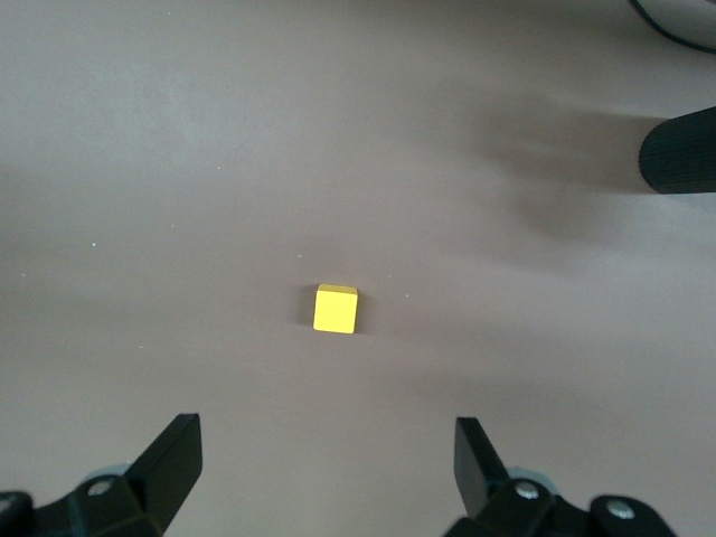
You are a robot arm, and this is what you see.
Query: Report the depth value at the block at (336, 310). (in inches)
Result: I'd say 20.8 in.
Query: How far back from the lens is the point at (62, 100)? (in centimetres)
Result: The point at (62, 100) sits about 53.4 cm away.
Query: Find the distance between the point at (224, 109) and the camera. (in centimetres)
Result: Maybe 54.0 cm.
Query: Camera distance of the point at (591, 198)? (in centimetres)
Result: Somewhere near 56.7 cm.
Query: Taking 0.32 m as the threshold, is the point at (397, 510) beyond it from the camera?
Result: yes
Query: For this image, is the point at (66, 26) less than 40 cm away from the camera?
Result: no
